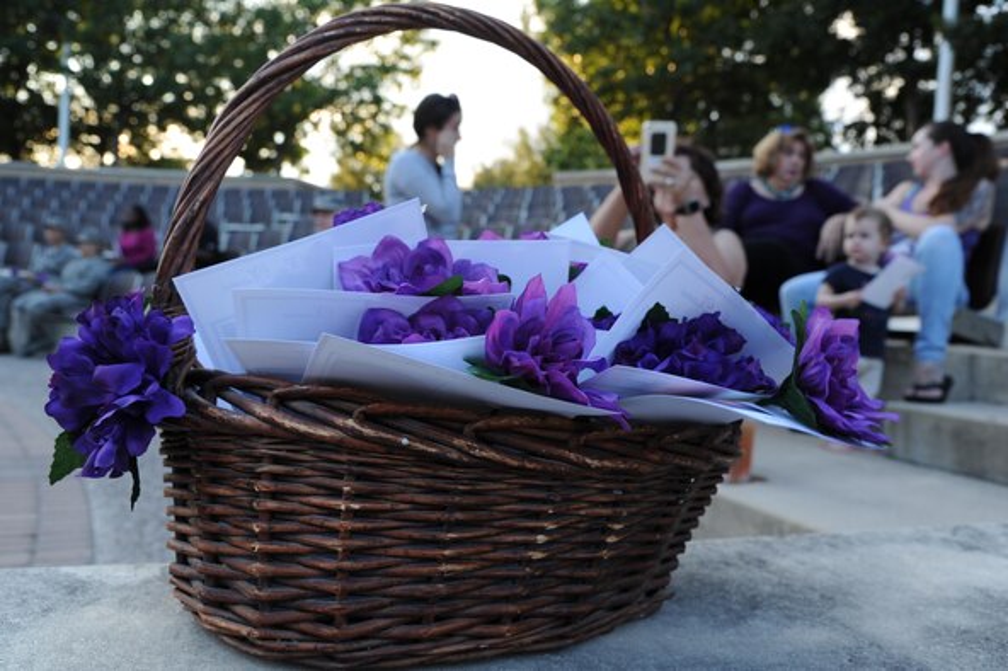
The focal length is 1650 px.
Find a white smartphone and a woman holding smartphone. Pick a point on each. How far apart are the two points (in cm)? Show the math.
White smartphone: at (656, 145), depth ≈ 414.4 cm
Woman holding smartphone: at (681, 210), depth ≈ 420.4 cm
Gap across the image ≈ 17.3 cm
Depth gap = 420.4 - 414.4 = 6.0 cm
Straight-line distance = sqrt(gap across the image^2 + depth gap^2) = sqrt(17.3^2 + 6.0^2) = 18.3 cm
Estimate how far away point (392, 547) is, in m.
2.146
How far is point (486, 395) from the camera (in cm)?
211.9
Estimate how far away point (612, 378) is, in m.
2.182
